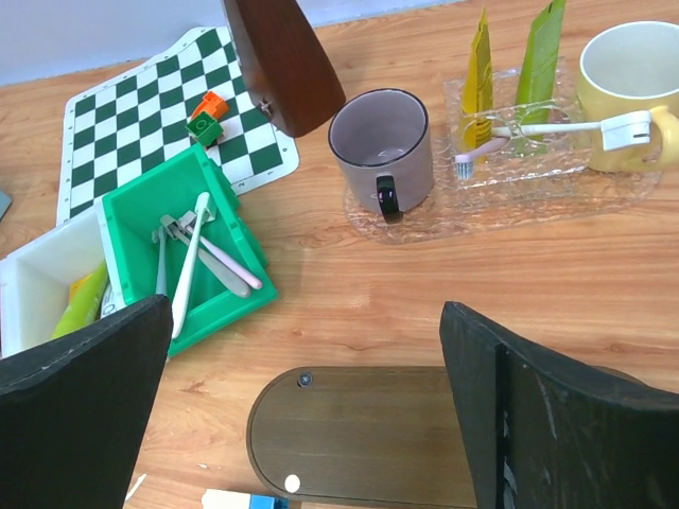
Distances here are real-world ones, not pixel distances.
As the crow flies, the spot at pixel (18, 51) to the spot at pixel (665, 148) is 929 millimeters.
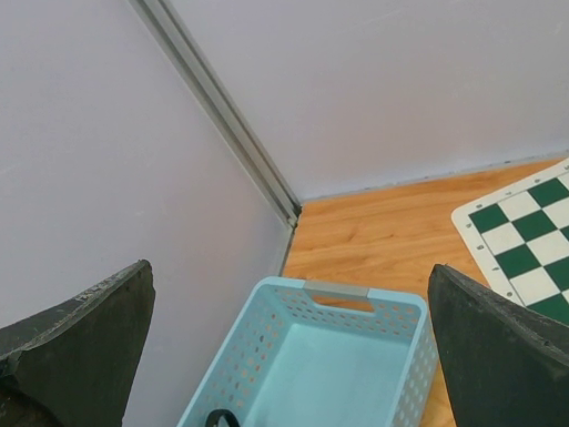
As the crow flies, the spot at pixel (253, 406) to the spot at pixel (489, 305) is 487 millimeters.
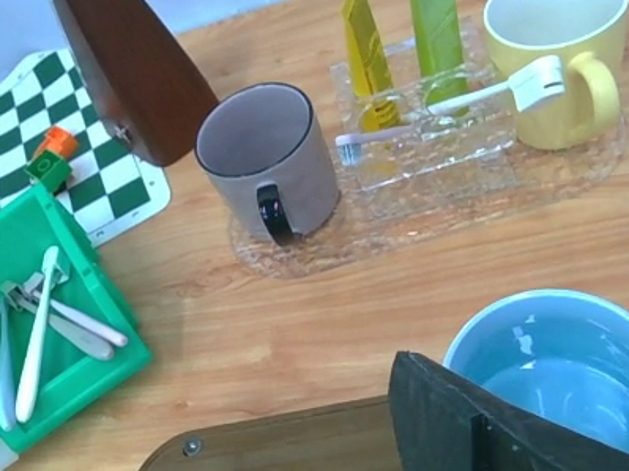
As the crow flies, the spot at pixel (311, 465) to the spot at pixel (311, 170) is 197 millimeters.
